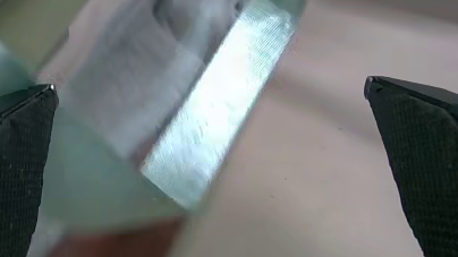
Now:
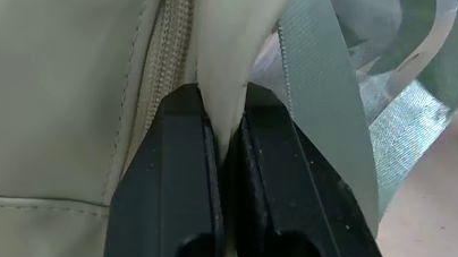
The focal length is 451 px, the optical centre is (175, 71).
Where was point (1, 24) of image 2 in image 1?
out of view
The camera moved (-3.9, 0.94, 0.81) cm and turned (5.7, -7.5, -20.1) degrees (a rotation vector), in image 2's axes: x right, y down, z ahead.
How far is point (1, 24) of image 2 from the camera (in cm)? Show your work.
In image 1: out of view, so can't triangulate
Depth by eye ~ 10.8 cm
